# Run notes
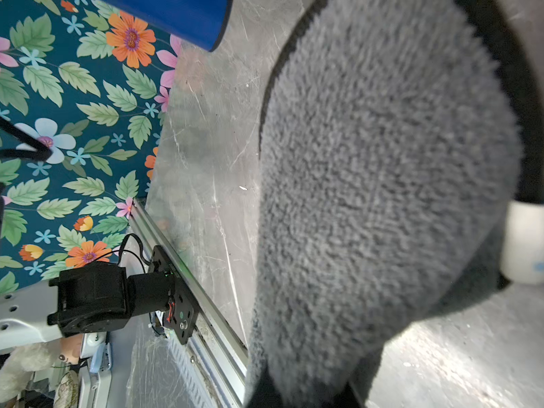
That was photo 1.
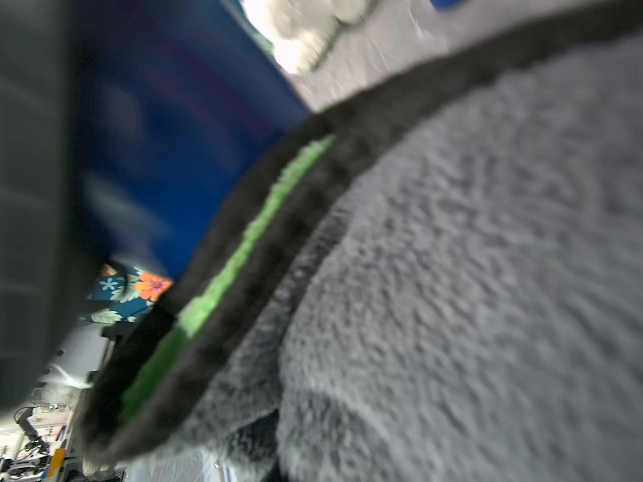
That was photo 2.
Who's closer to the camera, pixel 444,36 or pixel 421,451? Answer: Pixel 421,451 is nearer the lens.
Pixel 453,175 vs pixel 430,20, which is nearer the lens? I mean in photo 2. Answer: I'd say pixel 453,175.
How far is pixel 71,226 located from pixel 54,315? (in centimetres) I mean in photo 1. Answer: Best guess: 36.1 cm.
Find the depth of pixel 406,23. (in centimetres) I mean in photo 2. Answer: Approximately 28.9 cm.
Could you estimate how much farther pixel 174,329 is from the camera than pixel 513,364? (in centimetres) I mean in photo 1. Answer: Roughly 30.1 cm.
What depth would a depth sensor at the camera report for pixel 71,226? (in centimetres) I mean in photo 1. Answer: Somewhere near 61.8 cm.
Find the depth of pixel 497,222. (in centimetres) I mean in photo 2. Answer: Pixel 497,222 sits about 6.0 cm away.
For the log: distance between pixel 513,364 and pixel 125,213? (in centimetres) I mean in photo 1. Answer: About 78.3 cm, straight-line.
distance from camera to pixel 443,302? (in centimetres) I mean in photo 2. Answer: Pixel 443,302 sits about 6.1 cm away.
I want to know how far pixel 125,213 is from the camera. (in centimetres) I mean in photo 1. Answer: The depth is 68.1 cm.
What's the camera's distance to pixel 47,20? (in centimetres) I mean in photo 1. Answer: It's roughly 47.0 cm from the lens.
